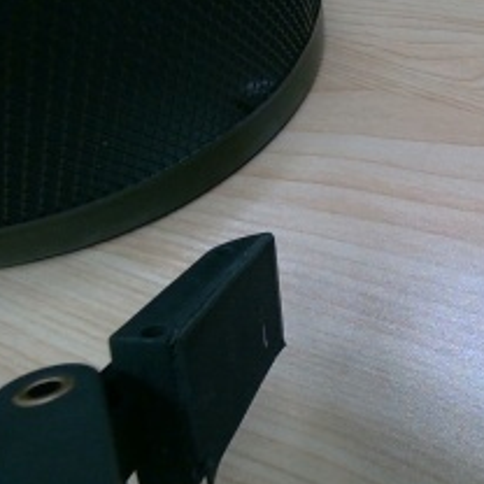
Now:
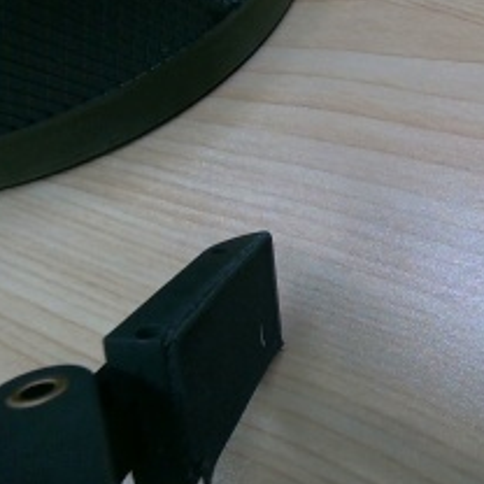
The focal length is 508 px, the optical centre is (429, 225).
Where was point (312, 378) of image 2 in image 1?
[328, 423]
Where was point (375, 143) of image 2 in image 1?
[382, 215]
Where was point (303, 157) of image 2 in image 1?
[319, 227]
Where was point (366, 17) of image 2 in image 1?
[372, 105]
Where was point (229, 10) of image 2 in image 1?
[257, 103]
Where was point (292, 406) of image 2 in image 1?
[310, 449]
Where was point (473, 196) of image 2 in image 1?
[467, 262]
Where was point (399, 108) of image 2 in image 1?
[401, 184]
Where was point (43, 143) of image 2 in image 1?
[95, 216]
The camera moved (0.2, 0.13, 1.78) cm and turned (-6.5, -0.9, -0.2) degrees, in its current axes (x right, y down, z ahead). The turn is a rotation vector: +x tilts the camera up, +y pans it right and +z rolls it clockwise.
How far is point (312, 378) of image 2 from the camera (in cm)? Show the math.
Same point in image 1: (328, 423)
Lens distortion: small
Corrected for the turn = (328, 423) rotated by (6.5, 0.9, 0.2) degrees = (339, 358)
Shift in x = 339 − 312 = 27 px
Pixels from centre = 339 − 429 = -90 px
Depth = (focal length × move right − pixels from centre × move ahead) ÷ shift = (508 × 0.2 − (-90) × 1.78) ÷ 27 = (101.6 − (-160.2)) ÷ 27 = 261.8 ÷ 27 = 9.7 cm
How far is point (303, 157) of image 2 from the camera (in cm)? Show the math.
Same point in image 1: (319, 227)
Lens distortion: small
Corrected for the turn = (319, 227) rotated by (6.5, 0.9, 0.2) degrees = (327, 169)
Shift in x = 327 − 303 = 24 px
Pixels from centre = 327 − 429 = -102 px
Depth = (focal length × move right − pixels from centre × move ahead) ÷ shift = (508 × 0.2 − (-102) × 1.78) ÷ 24 = (101.6 − (-181.56)) ÷ 24 = 283.16 ÷ 24 = 11.8 cm
